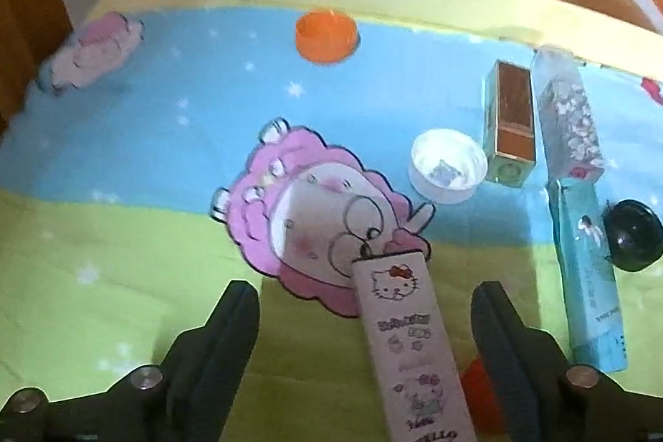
**Pulling the white cap @ (446, 168) to centre it in the picture: is the trailing edge its right or left side?**
right

**From the camera's view, a person staring at the white cap @ (446, 168) hears 'look at the round orange cap @ (327, 35)'. Which way do they turn, right or left?**
left

**Does the right half of the photo contain less or more of the glossy gold carton @ (509, 121) than the left half?**
more

**If the camera swivels sideways, in which direction, right or left, is the glossy gold carton @ (509, 121) lost before it is ever centred?**
left

